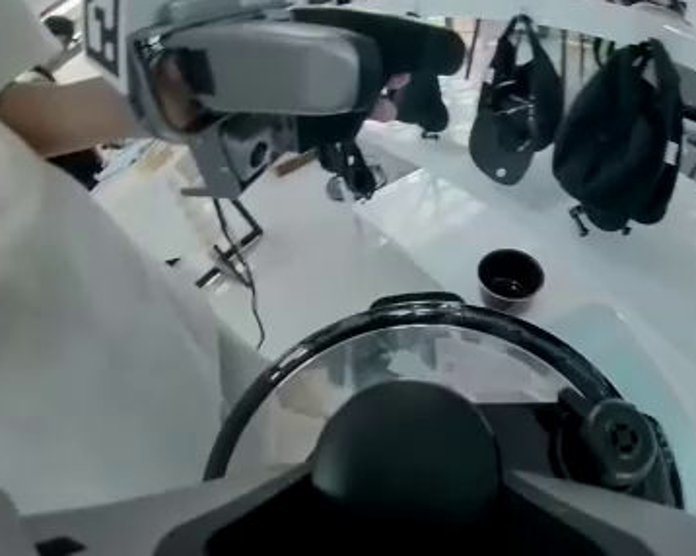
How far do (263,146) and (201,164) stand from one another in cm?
4.0

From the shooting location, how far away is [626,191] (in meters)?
0.271

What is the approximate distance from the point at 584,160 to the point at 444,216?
3.163ft

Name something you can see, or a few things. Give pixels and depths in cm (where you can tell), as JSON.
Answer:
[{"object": "black knob", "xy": [405, 453], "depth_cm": 8.5}, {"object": "small valve", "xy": [625, 440]}]

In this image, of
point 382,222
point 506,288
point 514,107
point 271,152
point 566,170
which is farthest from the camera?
point 382,222

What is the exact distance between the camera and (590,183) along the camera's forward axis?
0.314m

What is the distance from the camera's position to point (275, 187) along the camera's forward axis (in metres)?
2.300

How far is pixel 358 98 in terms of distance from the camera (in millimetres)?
91

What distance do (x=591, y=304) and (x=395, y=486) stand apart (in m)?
0.465

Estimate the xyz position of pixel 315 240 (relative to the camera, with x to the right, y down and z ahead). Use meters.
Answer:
(-0.188, -0.221, 1.750)

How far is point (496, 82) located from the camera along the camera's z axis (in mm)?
430

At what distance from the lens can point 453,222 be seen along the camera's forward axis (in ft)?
4.041

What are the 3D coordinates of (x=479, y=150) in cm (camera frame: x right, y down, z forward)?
(24.3, -25.6, 52.2)

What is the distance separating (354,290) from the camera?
142.8cm

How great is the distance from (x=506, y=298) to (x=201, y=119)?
34.64 inches

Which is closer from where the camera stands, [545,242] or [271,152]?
[271,152]

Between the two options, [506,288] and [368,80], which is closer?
[368,80]

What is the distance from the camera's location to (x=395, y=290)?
4.420 ft
